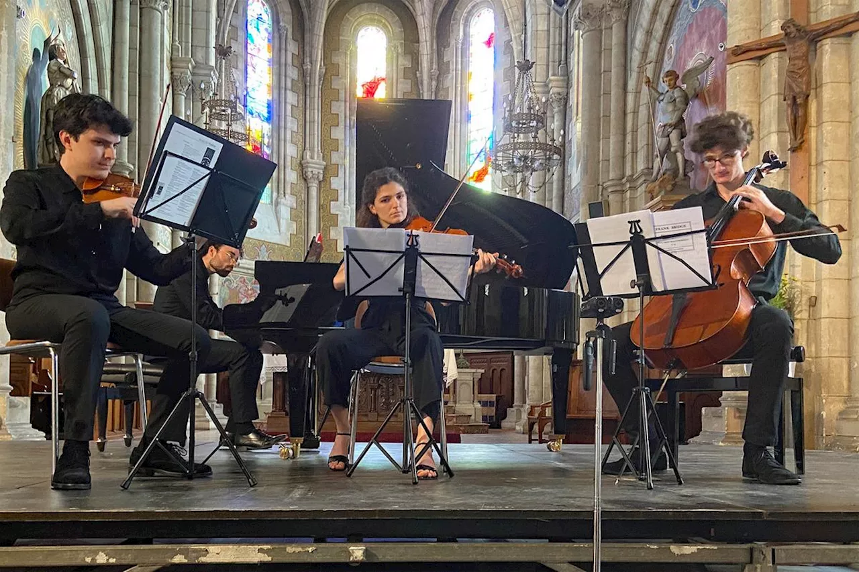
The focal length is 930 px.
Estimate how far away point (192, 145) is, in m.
3.49
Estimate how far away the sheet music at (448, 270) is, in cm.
399.8
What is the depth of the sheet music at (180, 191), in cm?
349.2
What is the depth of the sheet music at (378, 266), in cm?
395.5
